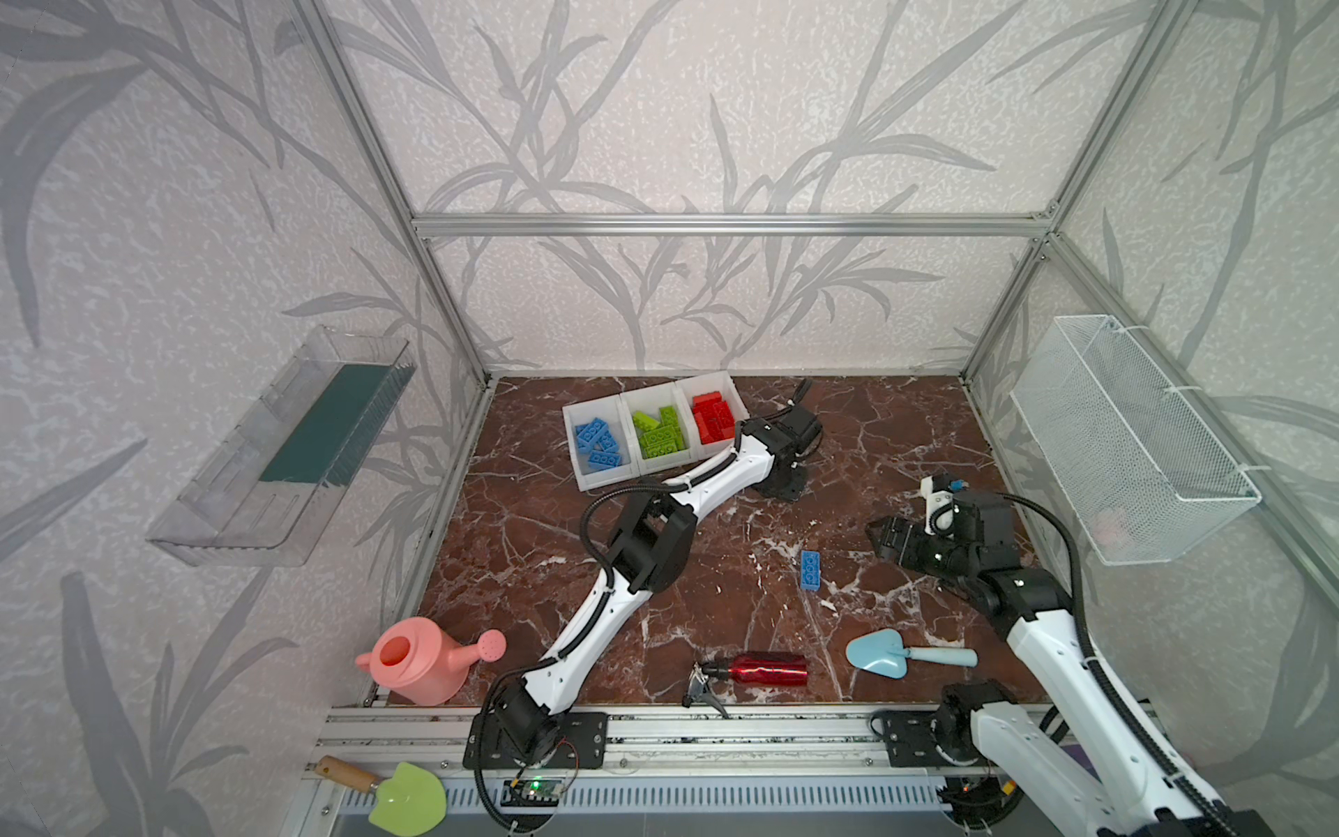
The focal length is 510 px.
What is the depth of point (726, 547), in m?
0.95
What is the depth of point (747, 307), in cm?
113.3
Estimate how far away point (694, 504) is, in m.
0.64
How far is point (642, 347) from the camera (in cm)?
121.6
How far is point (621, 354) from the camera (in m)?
1.23
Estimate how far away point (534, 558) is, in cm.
94.0
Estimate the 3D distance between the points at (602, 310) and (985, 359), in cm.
89.1
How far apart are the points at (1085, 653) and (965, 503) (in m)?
0.19
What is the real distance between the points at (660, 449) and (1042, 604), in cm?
69.2
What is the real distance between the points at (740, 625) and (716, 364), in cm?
62.3
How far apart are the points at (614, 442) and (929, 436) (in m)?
0.68
